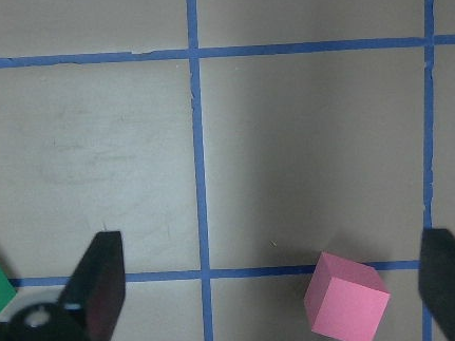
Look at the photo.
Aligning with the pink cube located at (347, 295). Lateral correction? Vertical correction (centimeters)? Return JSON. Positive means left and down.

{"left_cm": -8.9, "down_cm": 18.9}

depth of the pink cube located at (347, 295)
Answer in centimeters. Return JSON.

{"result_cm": 46.8}

